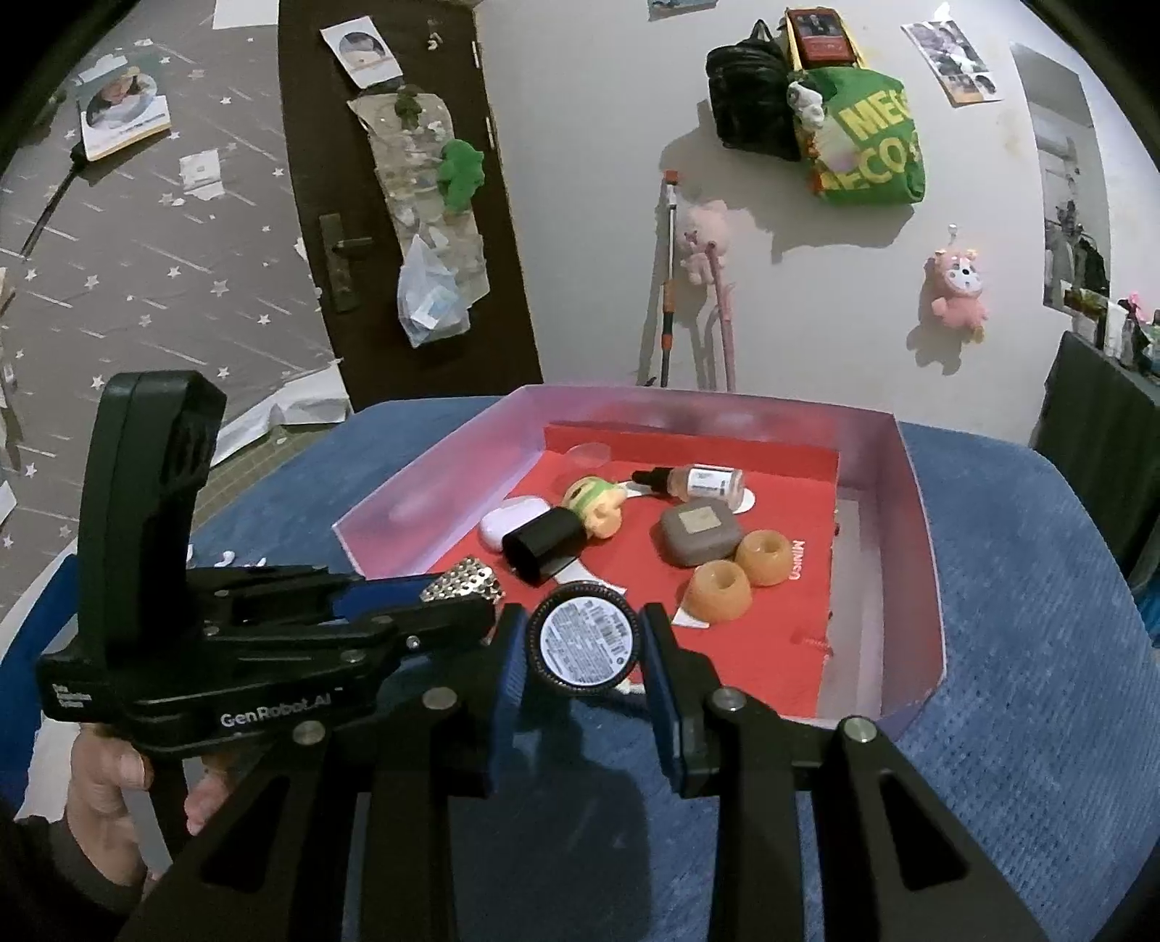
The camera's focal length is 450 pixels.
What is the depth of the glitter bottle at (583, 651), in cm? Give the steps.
Actual size ≈ 3.0 cm
Edges: (583, 580), (583, 696)
Apparent size = 696 − 580 = 116 px
Depth = focal length × actual size ÷ apparent size = 450 × 3.0 ÷ 116 = 11.6 cm
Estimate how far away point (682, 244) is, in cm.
108.5
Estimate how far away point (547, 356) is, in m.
1.648
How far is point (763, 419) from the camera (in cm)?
30.7
